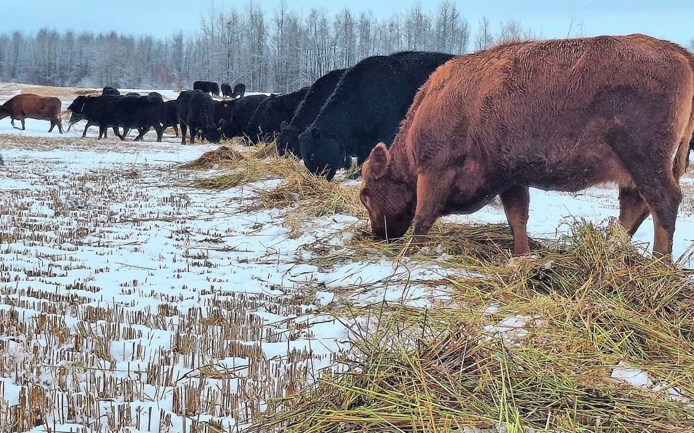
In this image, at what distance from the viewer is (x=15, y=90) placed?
5712 centimetres

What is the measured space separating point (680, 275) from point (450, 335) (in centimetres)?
219

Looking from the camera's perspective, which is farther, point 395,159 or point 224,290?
point 395,159

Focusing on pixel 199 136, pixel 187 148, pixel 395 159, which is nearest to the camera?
pixel 395 159

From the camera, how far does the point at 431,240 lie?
5883mm

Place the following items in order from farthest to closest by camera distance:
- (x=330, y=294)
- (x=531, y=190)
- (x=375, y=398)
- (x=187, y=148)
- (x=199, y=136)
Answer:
(x=199, y=136) > (x=187, y=148) > (x=531, y=190) > (x=330, y=294) > (x=375, y=398)

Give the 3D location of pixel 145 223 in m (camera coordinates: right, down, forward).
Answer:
(-2.36, 0.08, 7.68)

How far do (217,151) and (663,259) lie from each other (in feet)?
40.8

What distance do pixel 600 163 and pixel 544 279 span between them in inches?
40.3

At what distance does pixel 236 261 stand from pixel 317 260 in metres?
0.73

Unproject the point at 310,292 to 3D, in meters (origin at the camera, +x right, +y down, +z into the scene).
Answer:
(-0.26, 0.56, 4.77)

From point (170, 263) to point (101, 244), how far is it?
44.7 inches

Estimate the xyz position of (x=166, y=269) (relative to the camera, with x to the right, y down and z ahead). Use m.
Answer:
(-1.50, 0.44, 5.45)

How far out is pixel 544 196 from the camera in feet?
32.8

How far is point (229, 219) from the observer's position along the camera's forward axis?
26.2 feet

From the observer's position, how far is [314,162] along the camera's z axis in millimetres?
11965

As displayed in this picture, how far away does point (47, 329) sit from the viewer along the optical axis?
149 inches

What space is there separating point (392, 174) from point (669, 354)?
3.29 metres

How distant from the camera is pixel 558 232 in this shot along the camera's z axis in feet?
21.7

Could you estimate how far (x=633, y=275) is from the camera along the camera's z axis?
4.19 meters

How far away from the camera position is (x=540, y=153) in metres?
4.91

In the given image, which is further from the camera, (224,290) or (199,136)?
(199,136)
